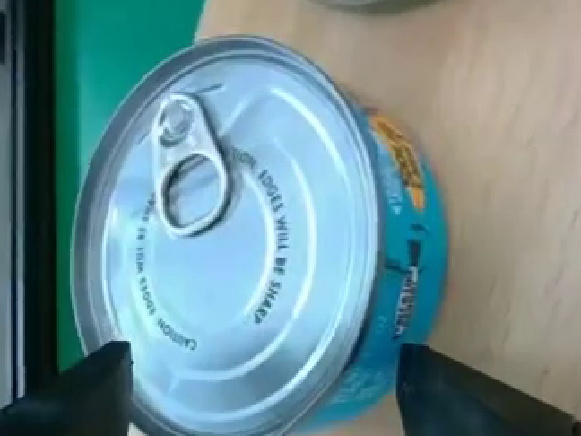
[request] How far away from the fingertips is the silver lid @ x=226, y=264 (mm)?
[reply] 21 mm.
